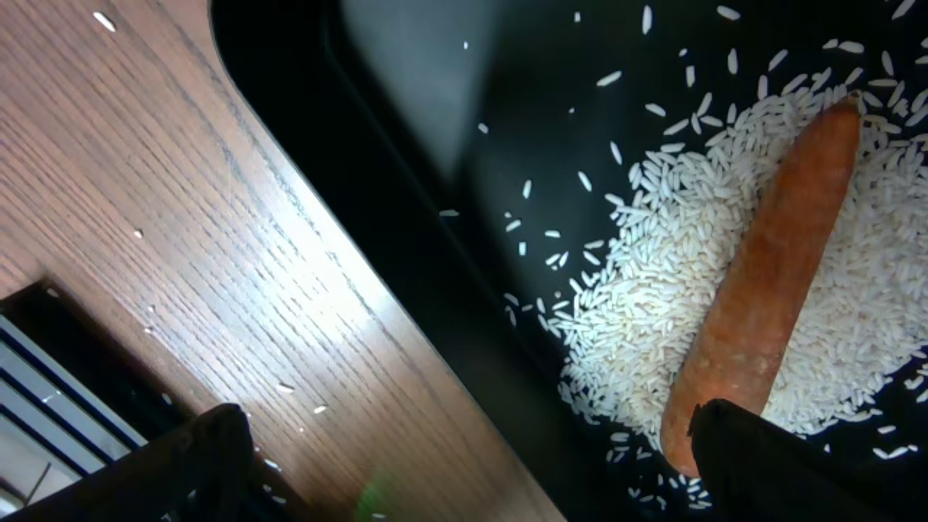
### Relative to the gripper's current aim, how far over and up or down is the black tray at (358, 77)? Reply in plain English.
Correction is 3.3 centimeters to the left and 5.9 centimeters up.

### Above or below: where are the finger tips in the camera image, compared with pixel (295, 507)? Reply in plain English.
In the camera image, the finger tips are above pixel (295, 507).

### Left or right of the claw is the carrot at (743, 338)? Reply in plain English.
Going by the photo, right.

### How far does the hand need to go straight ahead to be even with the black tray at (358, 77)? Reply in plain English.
It's 8.5 centimeters.

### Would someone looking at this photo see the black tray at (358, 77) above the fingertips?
Yes.

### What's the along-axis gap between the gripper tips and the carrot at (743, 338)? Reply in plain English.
4.9 centimeters.

